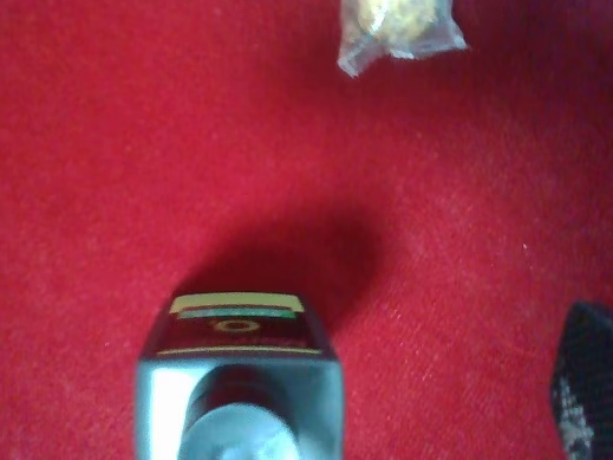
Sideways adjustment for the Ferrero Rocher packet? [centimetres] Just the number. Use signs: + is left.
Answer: -5.7
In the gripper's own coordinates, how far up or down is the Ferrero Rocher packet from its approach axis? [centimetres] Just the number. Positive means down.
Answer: -3.1
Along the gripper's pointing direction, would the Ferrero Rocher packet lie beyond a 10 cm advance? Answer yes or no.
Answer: Yes
